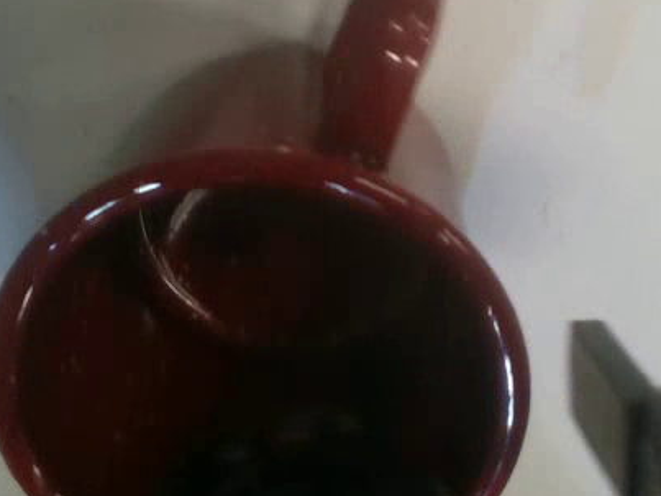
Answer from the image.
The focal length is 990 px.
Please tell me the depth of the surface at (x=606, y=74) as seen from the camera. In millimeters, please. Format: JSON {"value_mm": 247}
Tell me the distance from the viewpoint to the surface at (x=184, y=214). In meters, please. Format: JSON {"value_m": 0.246}
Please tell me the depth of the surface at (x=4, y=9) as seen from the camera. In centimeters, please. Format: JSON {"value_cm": 24.1}
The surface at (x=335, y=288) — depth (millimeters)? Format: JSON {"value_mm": 257}
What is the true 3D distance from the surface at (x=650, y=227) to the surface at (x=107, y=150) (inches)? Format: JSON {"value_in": 5.7}
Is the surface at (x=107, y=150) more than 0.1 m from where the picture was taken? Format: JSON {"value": true}
